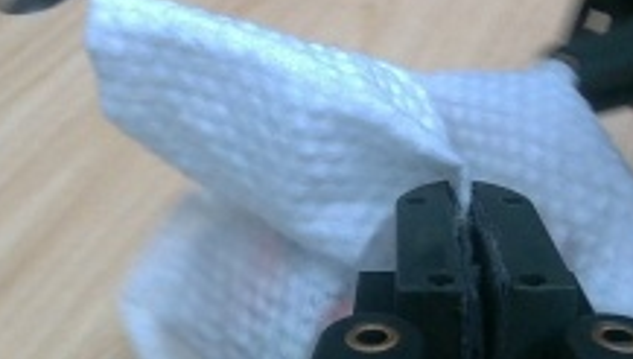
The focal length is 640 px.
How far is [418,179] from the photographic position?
4.18 inches

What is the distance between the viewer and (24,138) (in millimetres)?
289

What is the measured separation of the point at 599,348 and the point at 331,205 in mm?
58

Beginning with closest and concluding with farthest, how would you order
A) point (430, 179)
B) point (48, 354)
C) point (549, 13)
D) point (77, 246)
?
point (430, 179) → point (48, 354) → point (77, 246) → point (549, 13)

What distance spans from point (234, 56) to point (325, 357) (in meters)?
0.057

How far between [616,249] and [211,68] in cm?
7.2

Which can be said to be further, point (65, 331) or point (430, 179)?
point (65, 331)

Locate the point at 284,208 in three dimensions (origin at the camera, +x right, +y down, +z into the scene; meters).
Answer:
(-0.005, 0.005, 0.116)

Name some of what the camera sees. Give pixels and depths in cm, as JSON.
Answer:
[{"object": "white wipe", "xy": [278, 144], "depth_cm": 11.0}]

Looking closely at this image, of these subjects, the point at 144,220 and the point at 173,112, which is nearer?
the point at 173,112

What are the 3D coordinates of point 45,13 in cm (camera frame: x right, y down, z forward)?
(-13.3, -8.2, 34.1)

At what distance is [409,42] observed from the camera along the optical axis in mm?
300

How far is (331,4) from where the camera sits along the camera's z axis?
1.059ft

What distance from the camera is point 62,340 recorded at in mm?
228

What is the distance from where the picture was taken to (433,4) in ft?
1.034

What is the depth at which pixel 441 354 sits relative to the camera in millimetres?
75

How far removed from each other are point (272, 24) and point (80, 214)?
12.7cm

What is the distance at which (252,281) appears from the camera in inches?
5.46
